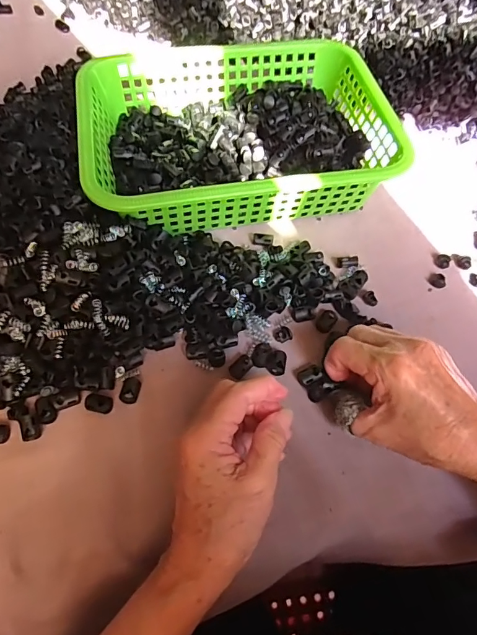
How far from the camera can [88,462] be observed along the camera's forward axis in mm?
317

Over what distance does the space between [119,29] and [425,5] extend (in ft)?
1.446

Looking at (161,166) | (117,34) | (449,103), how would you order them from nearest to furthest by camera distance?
1. (161,166)
2. (449,103)
3. (117,34)

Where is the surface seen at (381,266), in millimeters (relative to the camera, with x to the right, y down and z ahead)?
(141, -50, 419)

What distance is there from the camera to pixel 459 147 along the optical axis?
0.529 metres

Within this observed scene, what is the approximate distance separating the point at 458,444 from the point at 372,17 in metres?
0.604

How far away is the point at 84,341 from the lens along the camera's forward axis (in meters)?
0.332

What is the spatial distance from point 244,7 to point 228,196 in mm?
408

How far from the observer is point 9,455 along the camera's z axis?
316 mm

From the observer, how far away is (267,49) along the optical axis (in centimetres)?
47.3

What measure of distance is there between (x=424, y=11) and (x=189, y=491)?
0.685 meters

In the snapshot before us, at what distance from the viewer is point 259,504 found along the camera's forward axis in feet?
0.824

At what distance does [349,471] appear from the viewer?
1.042ft

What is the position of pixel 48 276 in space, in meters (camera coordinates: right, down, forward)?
(-0.149, -0.032, 0.335)

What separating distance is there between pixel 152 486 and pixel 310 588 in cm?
27.9

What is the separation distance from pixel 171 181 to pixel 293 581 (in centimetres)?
44.9

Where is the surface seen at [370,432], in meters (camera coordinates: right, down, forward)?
(0.094, 0.082, 0.302)

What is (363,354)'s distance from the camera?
0.296 meters

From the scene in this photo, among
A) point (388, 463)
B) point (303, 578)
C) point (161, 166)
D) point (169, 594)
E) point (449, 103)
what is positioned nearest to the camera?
point (169, 594)

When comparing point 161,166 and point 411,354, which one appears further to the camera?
point 161,166

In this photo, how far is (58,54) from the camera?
1.899 ft

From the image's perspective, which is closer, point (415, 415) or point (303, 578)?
point (415, 415)

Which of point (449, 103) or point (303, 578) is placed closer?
point (303, 578)
